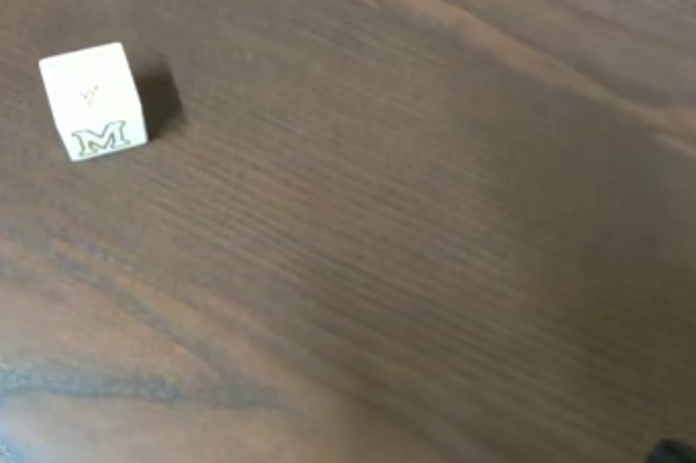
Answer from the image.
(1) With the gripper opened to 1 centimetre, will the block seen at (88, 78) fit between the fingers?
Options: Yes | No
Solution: No
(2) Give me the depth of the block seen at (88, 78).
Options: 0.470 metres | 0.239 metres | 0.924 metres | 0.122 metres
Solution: 0.239 metres
